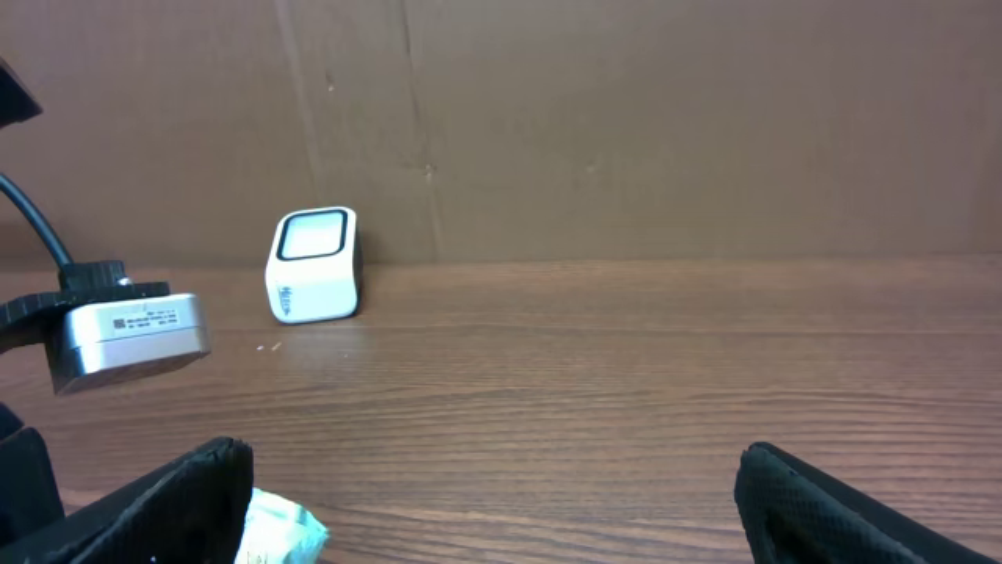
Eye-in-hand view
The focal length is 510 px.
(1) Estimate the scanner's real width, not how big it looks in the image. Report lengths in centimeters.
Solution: 9.5 centimetres
